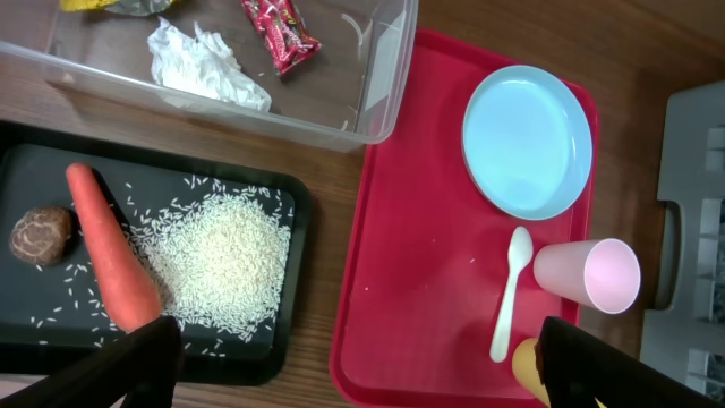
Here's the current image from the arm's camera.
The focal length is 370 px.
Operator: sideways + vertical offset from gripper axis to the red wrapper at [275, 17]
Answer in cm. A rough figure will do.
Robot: The alignment correction needed for the red wrapper at [275, 17] in the tool frame is 8 cm to the left and 8 cm up.
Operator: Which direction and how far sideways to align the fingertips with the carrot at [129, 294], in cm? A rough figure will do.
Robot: Just about 19 cm to the left.
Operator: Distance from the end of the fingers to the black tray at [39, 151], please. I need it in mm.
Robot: Something like 361 mm.
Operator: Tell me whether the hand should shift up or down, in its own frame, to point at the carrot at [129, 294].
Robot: In the gripper's frame, pointing straight at the carrot at [129, 294] requires the gripper to move down.
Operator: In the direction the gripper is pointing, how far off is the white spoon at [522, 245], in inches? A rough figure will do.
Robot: Around 12 in forward.
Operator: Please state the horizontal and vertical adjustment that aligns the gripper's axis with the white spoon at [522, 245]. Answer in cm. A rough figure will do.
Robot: Go 19 cm to the right and 16 cm down.
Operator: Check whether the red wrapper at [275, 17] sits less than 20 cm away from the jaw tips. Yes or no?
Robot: No.
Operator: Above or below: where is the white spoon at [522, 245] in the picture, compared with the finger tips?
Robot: The white spoon at [522, 245] appears above the finger tips in the picture.
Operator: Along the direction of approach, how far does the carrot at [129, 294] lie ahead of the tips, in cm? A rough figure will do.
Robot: Something like 16 cm.
